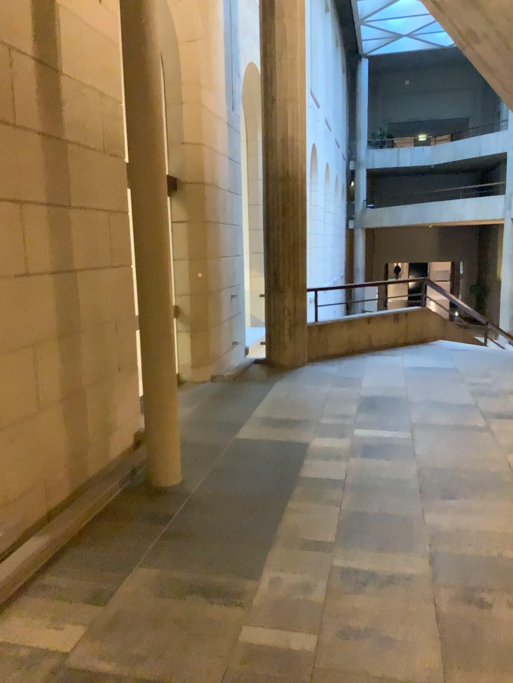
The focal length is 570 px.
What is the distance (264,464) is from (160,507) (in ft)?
2.84

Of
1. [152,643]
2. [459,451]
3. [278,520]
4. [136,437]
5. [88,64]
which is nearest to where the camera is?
[152,643]

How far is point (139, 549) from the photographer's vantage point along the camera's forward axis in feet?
9.29

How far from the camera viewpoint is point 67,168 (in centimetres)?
342

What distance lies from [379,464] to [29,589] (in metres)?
2.27

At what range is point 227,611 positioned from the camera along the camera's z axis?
2.34m

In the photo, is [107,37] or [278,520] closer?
[278,520]

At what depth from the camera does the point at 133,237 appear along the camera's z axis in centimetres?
342

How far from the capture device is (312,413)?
4.98 metres

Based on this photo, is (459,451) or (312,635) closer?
(312,635)

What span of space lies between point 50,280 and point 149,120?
1.08m

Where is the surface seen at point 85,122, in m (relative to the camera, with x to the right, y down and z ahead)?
(-1.10, -1.37, 3.69)

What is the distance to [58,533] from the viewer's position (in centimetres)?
288

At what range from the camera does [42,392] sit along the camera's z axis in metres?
3.20

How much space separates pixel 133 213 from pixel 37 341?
93 cm

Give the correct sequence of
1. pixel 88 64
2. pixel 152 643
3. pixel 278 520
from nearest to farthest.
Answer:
pixel 152 643 → pixel 278 520 → pixel 88 64

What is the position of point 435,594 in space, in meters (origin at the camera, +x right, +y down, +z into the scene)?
(0.77, 1.11, 2.43)

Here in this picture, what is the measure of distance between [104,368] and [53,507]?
3.28 feet

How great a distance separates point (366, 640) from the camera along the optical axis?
216cm

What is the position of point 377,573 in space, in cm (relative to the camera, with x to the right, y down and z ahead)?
(55, 109, 258)

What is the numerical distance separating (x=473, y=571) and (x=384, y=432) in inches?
74.2

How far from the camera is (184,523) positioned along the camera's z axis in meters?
3.10
